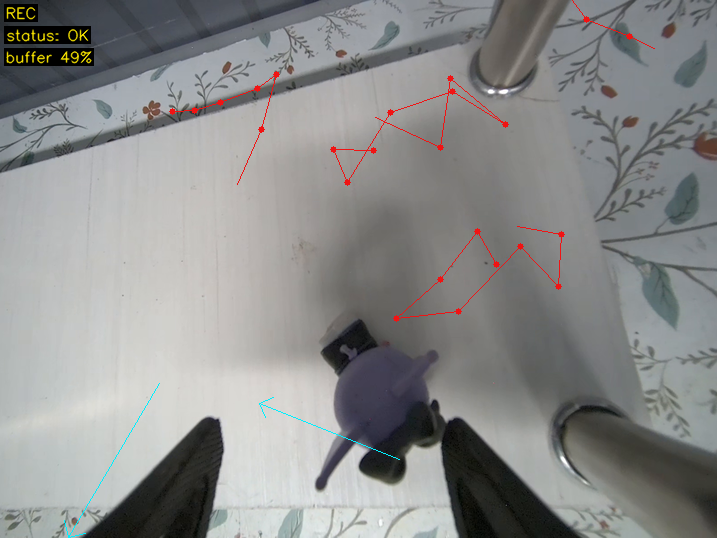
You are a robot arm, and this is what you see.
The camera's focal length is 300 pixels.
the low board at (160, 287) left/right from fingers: Left by 3.7 inches.
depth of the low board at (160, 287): 6.6 inches.
